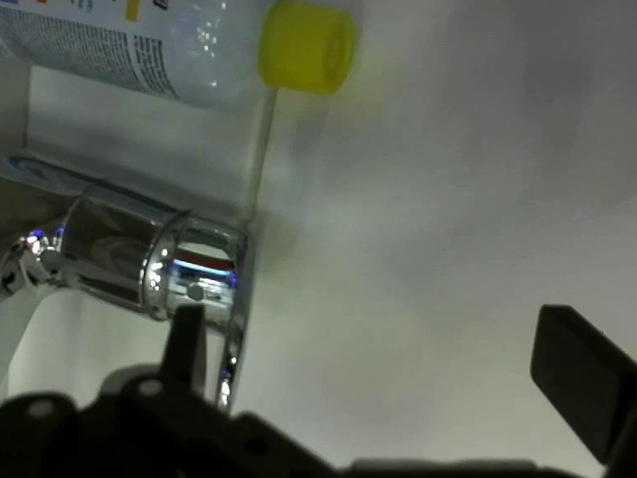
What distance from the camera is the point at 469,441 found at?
0.315 metres

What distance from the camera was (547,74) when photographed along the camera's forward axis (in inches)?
10.69

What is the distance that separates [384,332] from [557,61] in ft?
0.484

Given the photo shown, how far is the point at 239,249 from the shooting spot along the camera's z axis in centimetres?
25.6

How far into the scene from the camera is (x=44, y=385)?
388 mm

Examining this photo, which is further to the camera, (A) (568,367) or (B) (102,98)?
(B) (102,98)

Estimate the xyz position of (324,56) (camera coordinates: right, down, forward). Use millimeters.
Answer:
(2, -70, 237)

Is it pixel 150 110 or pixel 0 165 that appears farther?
pixel 150 110

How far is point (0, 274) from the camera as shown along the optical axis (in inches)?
9.76

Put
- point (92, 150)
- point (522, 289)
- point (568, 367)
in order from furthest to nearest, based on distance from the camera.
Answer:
point (92, 150) > point (522, 289) > point (568, 367)

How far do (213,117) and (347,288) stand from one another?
113 millimetres

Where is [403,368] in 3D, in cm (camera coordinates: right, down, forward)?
(4.3, 6.7, 32.0)

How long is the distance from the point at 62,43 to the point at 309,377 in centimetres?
21.1

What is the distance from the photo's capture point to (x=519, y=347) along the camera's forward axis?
0.298 metres

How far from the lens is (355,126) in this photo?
302 millimetres

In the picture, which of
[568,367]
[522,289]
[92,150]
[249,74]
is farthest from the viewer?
[92,150]

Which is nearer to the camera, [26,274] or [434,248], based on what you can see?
[26,274]

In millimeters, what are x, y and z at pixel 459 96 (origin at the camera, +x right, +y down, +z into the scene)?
(62, -64, 284)

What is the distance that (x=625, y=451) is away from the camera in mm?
95

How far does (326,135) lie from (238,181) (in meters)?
0.052

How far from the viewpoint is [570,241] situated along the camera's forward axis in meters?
0.282

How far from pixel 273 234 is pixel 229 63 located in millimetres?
110

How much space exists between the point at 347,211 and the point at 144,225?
0.346 ft
